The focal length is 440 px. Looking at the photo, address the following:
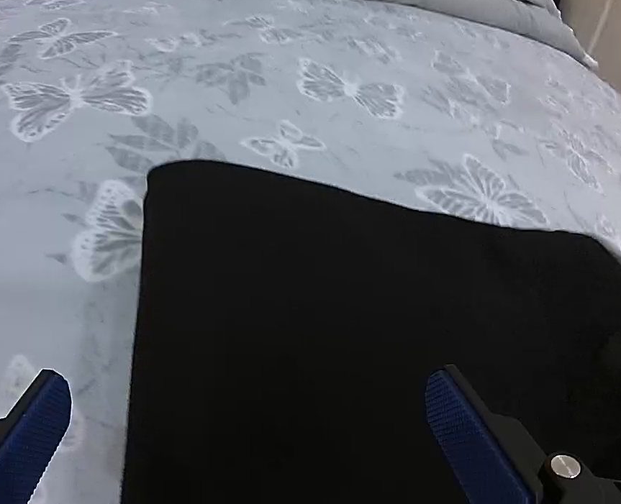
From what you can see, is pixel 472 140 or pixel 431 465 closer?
pixel 431 465

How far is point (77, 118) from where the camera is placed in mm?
341

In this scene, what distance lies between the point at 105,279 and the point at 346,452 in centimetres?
16.3

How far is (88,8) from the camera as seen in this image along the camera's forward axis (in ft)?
1.834

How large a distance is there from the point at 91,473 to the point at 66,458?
1.4 centimetres

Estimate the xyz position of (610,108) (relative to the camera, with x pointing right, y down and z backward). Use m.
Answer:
(0.644, -0.293, -0.751)

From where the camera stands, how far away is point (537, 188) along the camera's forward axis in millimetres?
417

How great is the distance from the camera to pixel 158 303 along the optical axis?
7.95 inches

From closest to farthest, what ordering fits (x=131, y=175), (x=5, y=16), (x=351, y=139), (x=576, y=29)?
(x=131, y=175)
(x=351, y=139)
(x=5, y=16)
(x=576, y=29)

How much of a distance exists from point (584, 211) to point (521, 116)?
195mm

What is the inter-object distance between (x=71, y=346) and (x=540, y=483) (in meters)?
0.215

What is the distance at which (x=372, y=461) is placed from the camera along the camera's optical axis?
0.593 feet

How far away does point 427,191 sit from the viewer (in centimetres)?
36.2

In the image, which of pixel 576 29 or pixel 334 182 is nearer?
pixel 334 182

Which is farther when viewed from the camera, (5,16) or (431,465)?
(5,16)

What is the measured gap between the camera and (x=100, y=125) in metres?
0.340

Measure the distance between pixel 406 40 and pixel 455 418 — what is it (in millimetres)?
691

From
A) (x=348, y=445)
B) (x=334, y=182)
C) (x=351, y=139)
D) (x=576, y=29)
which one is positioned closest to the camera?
(x=348, y=445)

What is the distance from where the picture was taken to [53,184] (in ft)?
0.920

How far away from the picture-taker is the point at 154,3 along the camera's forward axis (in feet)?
1.972

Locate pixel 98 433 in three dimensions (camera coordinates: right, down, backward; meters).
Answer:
(-0.096, 0.085, -0.178)

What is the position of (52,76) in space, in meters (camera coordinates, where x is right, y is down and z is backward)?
(-0.267, -0.189, -0.388)

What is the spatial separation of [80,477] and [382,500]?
134mm
